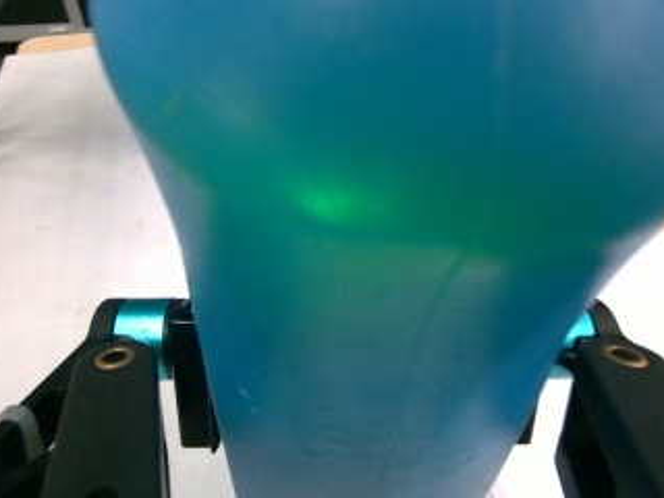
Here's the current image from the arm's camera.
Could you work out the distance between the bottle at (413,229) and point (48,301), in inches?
About 10.9 in
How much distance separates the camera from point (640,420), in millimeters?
About 62 mm
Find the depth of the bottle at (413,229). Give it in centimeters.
About 4.7 cm
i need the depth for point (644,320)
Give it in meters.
About 0.299 m
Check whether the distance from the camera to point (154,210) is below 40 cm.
Yes
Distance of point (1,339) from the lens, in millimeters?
About 237 mm
